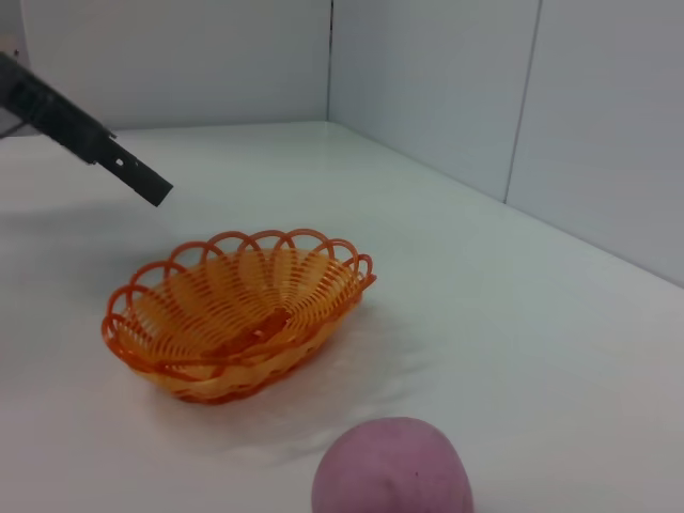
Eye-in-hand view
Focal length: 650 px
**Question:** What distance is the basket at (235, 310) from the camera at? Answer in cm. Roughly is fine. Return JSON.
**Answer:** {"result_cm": 42}

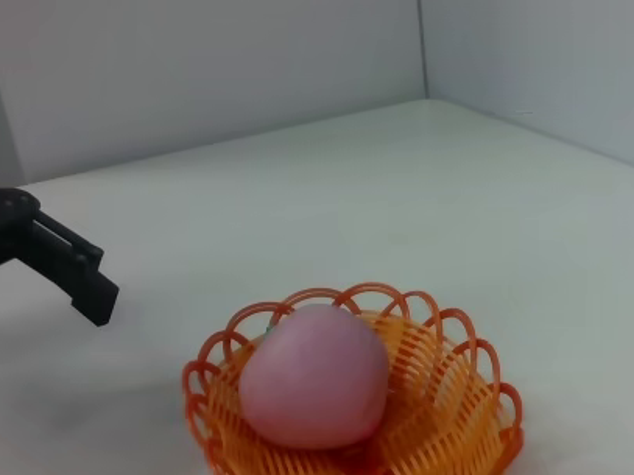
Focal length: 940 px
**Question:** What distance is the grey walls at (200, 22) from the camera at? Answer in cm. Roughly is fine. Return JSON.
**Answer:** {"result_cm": 87}

